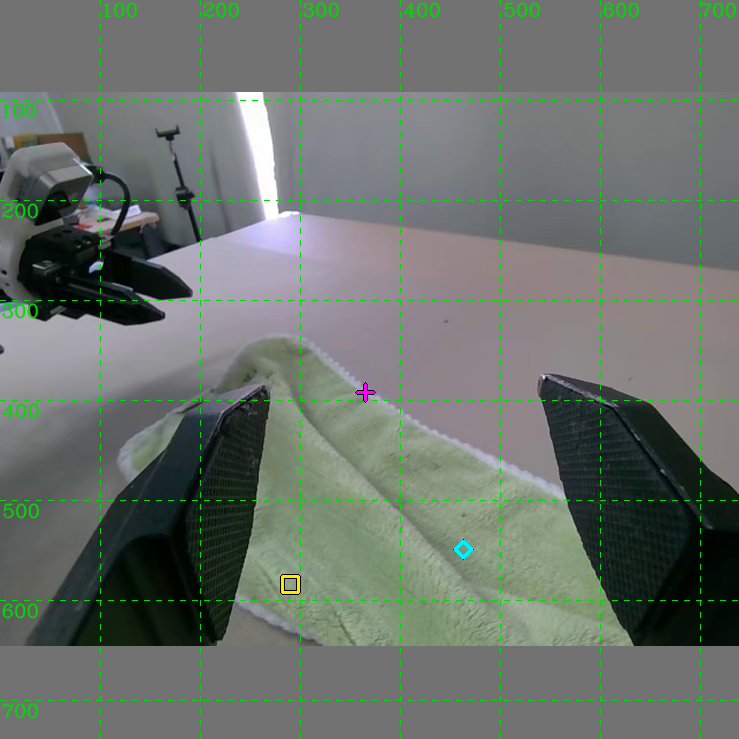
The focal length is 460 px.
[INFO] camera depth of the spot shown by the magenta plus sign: 38 cm
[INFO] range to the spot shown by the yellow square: 23 cm
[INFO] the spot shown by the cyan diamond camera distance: 24 cm
